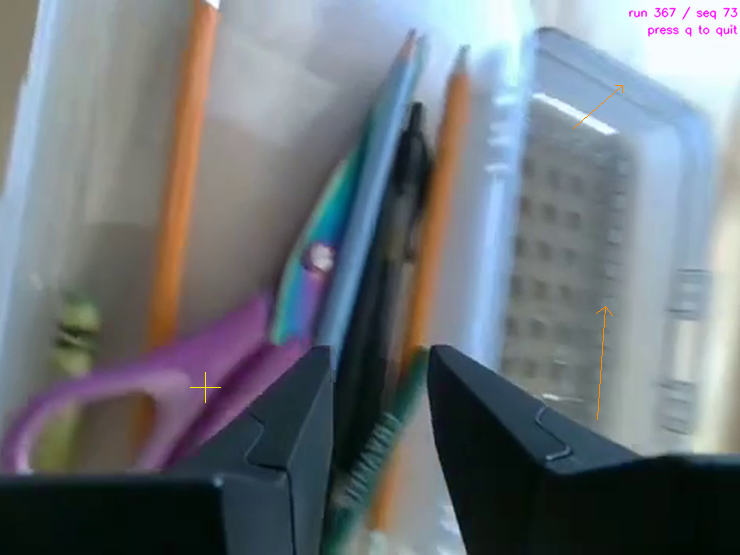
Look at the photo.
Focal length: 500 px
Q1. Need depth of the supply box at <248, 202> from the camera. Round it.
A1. 15 cm

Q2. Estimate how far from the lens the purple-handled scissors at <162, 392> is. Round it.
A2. 12 cm

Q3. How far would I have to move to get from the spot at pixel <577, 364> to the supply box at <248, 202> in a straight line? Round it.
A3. 17 cm

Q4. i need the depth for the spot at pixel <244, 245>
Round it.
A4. 15 cm

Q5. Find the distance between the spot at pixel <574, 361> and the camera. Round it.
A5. 23 cm

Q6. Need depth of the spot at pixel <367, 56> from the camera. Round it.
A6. 17 cm

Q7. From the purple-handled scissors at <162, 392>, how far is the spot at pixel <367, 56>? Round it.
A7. 13 cm

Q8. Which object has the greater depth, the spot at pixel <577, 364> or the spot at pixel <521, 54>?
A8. the spot at pixel <577, 364>

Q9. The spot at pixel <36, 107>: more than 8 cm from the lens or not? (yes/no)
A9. yes

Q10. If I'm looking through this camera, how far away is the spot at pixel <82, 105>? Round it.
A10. 13 cm

